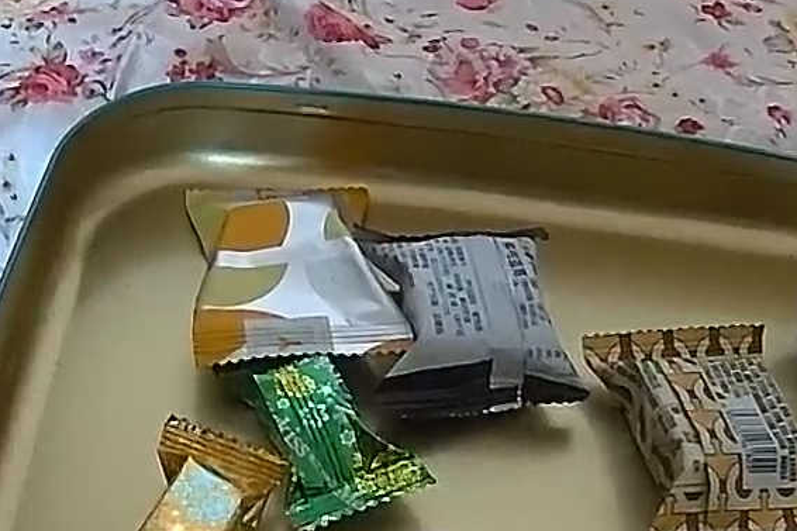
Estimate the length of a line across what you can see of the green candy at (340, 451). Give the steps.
Physical size ≈ 4.0 cm
Endpoints: (301, 358), (366, 511)
Apparent size = √((366 − 301)² + (511 − 358)²) = 166 px
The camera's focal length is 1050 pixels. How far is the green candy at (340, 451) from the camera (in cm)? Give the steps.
Distance = focal length × physical size ÷ apparent size = 1050 × 4.0 ÷ 166 = 25.3 cm
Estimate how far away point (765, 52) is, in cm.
32.6
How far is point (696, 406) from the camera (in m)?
0.24
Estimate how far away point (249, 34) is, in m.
0.34
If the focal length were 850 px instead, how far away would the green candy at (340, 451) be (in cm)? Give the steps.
Distance = focal length × physical size ÷ apparent size = 850 × 4.0 ÷ 166 = 20.5 cm
